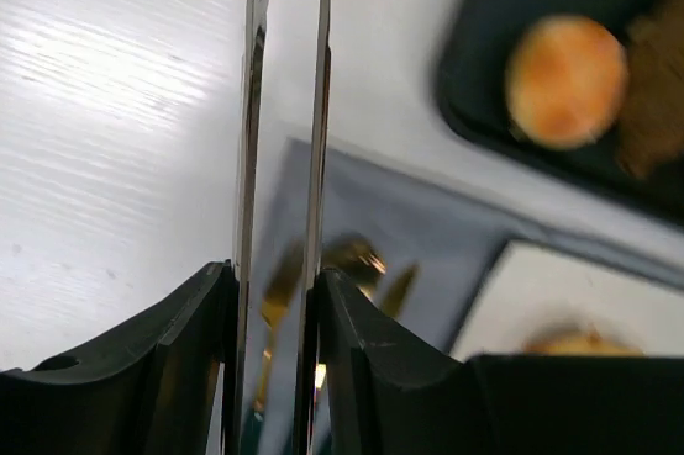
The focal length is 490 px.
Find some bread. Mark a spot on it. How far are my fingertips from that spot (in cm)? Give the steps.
Where the fingertips would meet: at (271, 277), depth ≈ 14.9 cm
Bread: at (567, 75), depth ≈ 25.1 cm
Forward = object depth - fingertip depth = 25.1 - 14.9 = 10.2 cm
Right of the fingertips ≈ 15.0 cm
Down from the fingertips ≈ -9.3 cm
Distance = sqrt(forward^2 + right^2 + down^2) = sqrt(10.2^2 + 15.0^2 + (-9.3)^2) = 20.4 cm
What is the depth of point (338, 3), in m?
0.259
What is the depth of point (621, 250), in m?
0.313
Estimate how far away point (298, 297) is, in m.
0.280
